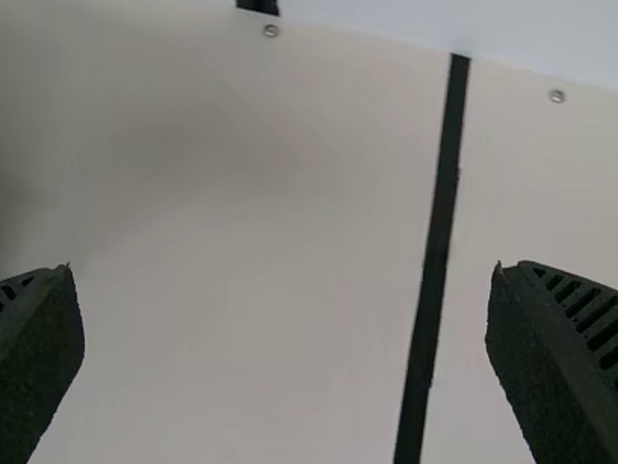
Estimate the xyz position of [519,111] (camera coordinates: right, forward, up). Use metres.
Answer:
(0.181, 0.507, 0.104)

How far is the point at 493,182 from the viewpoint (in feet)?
1.569

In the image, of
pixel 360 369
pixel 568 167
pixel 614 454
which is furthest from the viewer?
pixel 568 167

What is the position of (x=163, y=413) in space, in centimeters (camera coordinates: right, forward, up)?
(-9.6, 39.4, -12.1)

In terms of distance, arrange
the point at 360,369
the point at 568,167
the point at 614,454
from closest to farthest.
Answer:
1. the point at 614,454
2. the point at 360,369
3. the point at 568,167

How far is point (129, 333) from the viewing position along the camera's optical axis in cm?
41.4

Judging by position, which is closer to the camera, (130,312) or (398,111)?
(130,312)

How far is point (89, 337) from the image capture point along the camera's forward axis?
1.348 ft

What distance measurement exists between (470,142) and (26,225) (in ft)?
1.155

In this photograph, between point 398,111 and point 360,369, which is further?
point 398,111

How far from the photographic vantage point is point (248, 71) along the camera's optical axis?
503 millimetres

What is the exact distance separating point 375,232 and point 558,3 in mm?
227

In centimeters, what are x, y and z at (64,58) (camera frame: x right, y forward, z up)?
(-20.2, 49.7, 14.4)

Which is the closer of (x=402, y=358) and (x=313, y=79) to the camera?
(x=402, y=358)

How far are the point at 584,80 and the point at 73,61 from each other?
1.446 ft

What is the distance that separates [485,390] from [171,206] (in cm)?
26.6

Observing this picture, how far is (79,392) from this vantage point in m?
0.396

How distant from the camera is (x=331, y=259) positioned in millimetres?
444

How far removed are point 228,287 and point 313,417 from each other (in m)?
0.109

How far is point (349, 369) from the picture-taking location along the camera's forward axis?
1.355 ft

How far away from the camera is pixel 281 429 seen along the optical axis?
15.53 inches

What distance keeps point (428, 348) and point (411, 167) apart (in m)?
0.147

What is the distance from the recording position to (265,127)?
48.4 cm
